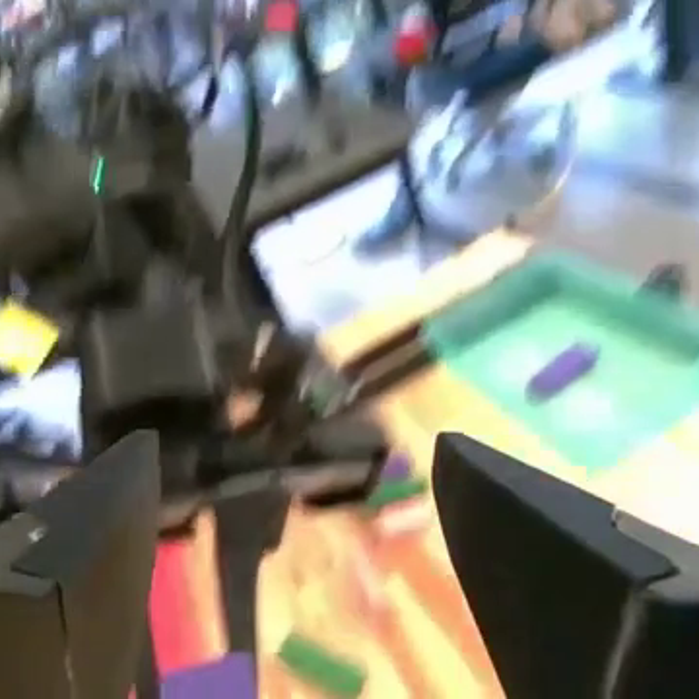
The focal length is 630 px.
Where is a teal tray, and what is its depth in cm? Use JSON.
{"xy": [558, 301], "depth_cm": 75.7}
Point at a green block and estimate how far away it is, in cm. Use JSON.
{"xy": [315, 666], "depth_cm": 52.8}
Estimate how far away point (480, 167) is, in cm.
314.9
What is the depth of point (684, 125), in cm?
275.2
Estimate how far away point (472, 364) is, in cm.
73.7
